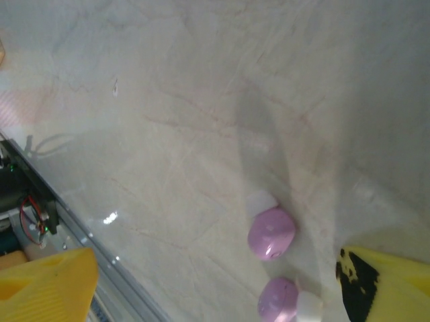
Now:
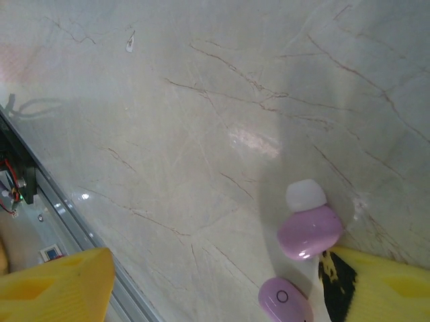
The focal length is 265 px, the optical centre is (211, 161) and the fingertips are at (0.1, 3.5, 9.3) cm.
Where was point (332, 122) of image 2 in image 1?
[272, 143]
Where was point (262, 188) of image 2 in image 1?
[232, 201]
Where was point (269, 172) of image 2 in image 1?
[235, 187]
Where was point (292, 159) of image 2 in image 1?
[249, 175]
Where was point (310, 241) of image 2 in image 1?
[270, 241]
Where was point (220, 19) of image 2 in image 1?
[177, 67]
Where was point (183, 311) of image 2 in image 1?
[192, 317]
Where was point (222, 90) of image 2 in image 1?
[188, 124]
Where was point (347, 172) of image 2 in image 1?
[290, 182]
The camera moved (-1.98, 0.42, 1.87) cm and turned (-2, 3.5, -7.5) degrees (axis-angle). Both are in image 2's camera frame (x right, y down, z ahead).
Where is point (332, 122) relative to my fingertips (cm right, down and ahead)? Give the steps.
Same point in image 1: (272, 143)
Lens distortion: small
Corrected for the turn = (272, 143) rotated by (2, -3.5, 7.5) degrees = (258, 141)
Shift in x = 258 - 332 = -74 px
Pixels from centre = 258 - 211 = 47 px
Depth = (focal length × move right - pixels from centre × move ahead) / shift = (265 × (-1.98) - 47 × 1.87) / (-74) = (-524.7 - 87.89) / (-74) = -612.59 / (-74) = 8.3 cm
Right of the camera = (x - centre x) × depth / focal length = (332 - 211) × 8.3 / 265 = 3.8 cm
Down from the camera = (y - centre y) × depth / focal length = (122 - 161) × 8.3 / 265 = -1.2 cm
From the fingertips = (right, down, depth) - fingertips = (3.8, -1.2, 8.3) - (0.1, 3.5, 9.3) = (3.7, -4.7, -1.0) cm
If I closed now, would that point be between the fingertips? no
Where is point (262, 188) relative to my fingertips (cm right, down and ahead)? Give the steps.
Same point in image 1: (232, 201)
Lens distortion: small
Corrected for the turn = (232, 201) rotated by (2, -3.5, 7.5) degrees = (211, 193)
Shift in x = 211 - 262 = -51 px
Pixels from centre = 211 - 211 = 0 px
Depth = (focal length × move right - pixels from centre × move ahead) / shift = (265 × (-1.98) - 0 × 1.87) / (-51) = (-524.7 - 0) / (-51) = -524.7 / (-51) = 10.3 cm
Right of the camera = (x - centre x) × depth / focal length = (262 - 211) × 10.3 / 265 = 2.0 cm
Down from the camera = (y - centre y) × depth / focal length = (188 - 161) × 10.3 / 265 = 1.0 cm
From the fingertips = (right, down, depth) - fingertips = (2.0, 1.0, 10.3) - (0.1, 3.5, 9.3) = (1.9, -2.5, 1.0) cm
If I closed now, would that point be between the fingertips? no
